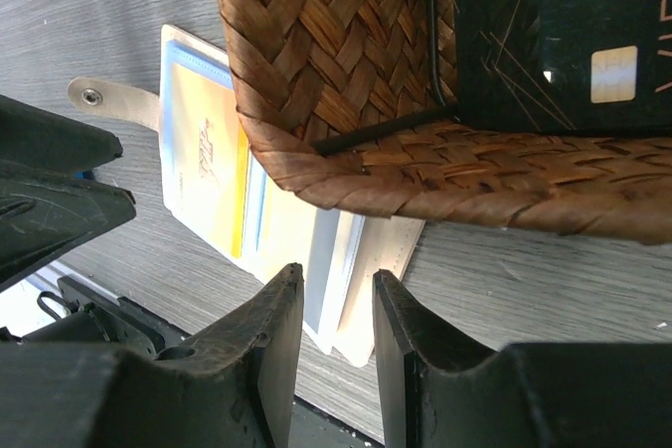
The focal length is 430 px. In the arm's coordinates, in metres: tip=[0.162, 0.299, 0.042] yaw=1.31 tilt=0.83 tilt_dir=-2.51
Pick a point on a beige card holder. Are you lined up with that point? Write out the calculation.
Beige card holder: pixel (104, 98)
Going straight down, the gripper lands at: (378, 254)
Gap right in the picture ≈ -0.176 m
Gap up in the picture ≈ 0.048 m
Picture right, in the arm's axes = (cos(yaw), sin(yaw)) = (cos(1.31), sin(1.31)) = (0.258, 0.966)
Picture up, in the arm's axes = (-sin(yaw), cos(yaw)) = (-0.966, 0.258)
Move = gap right * picture right + gap up * picture up = -0.176 * (0.258, 0.966) + 0.048 * (-0.966, 0.258) = (-0.092, -0.158) m
New position = tip + move = (0.162, 0.299) + (-0.092, -0.158) = (0.070, 0.141) m
Length of the move = sqrt((-0.092)^2 + (-0.158)^2) = 0.183 m
Lined up (within 0.02 m)? 0.183 >= 0.02, so no
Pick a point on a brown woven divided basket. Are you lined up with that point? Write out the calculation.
Brown woven divided basket: pixel (326, 47)
Going straight down, the gripper lands at: (378, 254)
Gap right in the picture ≈ 0.022 m (as if seen from straight overhead; perspective puts the point's pixel left of the landing spot)
Gap up in the picture ≈ 0.074 m
Picture right, in the arm's axes = (cos(yaw), sin(yaw)) = (cos(1.31), sin(1.31)) = (0.258, 0.966)
Picture up, in the arm's axes = (-sin(yaw), cos(yaw)) = (-0.966, 0.258)
Move = gap right * picture right + gap up * picture up = 0.022 * (0.258, 0.966) + 0.074 * (-0.966, 0.258) = (-0.066, 0.040) m
New position = tip + move = (0.162, 0.299) + (-0.066, 0.040) = (0.096, 0.339) m
Length of the move = sqrt((-0.066)^2 + 0.040^2) = 0.077 m
Lined up (within 0.02 m)? 0.077 >= 0.02, so no
